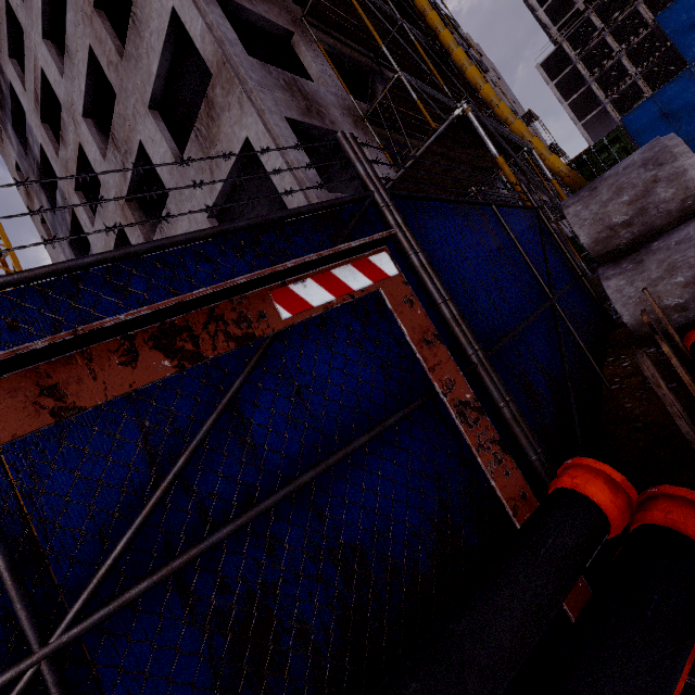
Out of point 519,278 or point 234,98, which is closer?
point 519,278

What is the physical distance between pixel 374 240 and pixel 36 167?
86.6 ft

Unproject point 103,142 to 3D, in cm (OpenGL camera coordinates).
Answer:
(-1000, 839, -1425)

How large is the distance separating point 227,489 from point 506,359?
1.80 m

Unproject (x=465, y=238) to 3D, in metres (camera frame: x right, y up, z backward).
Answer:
(0.93, 0.86, -2.73)

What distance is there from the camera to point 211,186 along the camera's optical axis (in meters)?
9.59

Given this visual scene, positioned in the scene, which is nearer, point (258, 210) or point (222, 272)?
point (222, 272)

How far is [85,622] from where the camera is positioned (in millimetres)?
1002

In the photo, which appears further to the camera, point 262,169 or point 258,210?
point 258,210

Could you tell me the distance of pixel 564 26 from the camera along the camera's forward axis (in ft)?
174

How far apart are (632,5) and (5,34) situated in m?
71.2

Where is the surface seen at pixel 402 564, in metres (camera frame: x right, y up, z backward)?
(0.23, -0.92, -1.48)

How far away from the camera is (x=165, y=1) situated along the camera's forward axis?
28.6 feet

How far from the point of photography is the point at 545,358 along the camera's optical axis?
8.84ft

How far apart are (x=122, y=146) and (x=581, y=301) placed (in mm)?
14882

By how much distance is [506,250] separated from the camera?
3.29 m

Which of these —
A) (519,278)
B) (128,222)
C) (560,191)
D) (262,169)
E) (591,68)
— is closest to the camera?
(519,278)

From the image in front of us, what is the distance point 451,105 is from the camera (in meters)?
12.1

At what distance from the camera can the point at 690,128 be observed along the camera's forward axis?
46375 millimetres

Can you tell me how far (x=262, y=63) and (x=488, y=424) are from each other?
10671 millimetres

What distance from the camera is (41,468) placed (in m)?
1.14

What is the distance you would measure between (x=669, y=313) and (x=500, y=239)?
7.21ft

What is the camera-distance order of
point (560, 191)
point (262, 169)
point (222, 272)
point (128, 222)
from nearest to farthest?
point (222, 272), point (560, 191), point (262, 169), point (128, 222)
